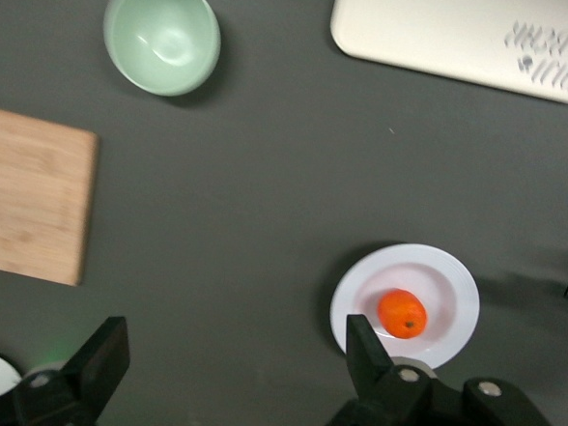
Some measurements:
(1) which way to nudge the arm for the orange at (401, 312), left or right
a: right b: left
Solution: a
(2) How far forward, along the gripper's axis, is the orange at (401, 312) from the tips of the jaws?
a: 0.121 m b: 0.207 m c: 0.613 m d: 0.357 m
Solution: d
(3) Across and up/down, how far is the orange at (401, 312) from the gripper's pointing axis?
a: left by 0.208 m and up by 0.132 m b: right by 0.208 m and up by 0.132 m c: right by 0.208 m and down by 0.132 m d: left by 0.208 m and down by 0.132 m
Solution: c
